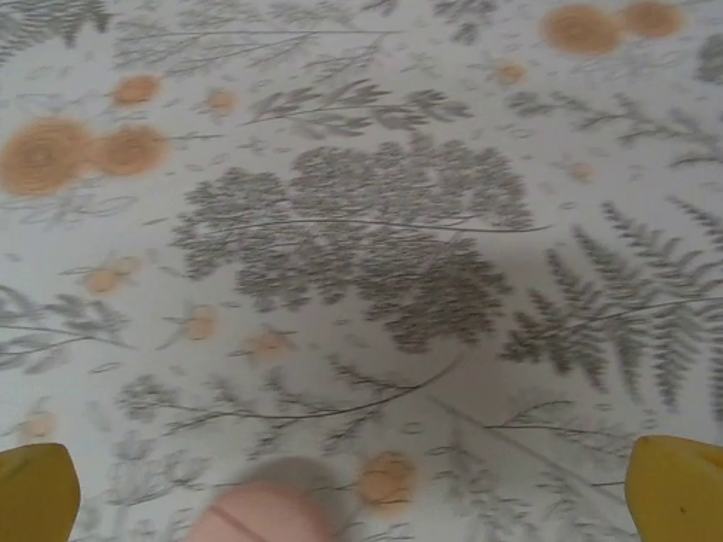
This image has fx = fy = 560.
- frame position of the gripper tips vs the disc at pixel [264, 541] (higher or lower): Higher
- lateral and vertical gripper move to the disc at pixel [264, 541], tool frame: Left: 0.026 metres, down: 0.079 metres
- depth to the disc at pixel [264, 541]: 0.169 metres
